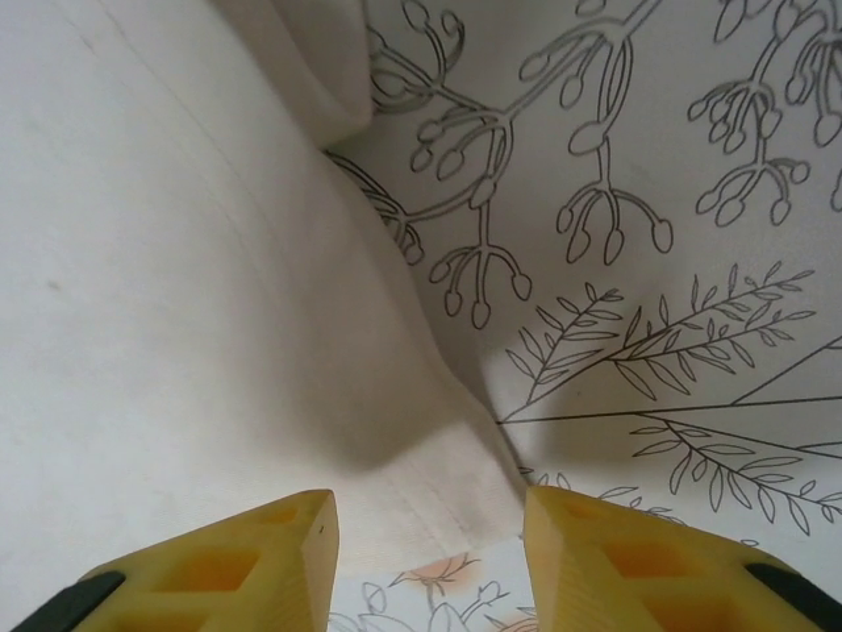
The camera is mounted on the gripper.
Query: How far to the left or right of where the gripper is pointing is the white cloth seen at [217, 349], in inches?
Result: Best guess: 1.8 in left.
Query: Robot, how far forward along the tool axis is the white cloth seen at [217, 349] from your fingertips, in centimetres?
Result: Still 2.7 cm.
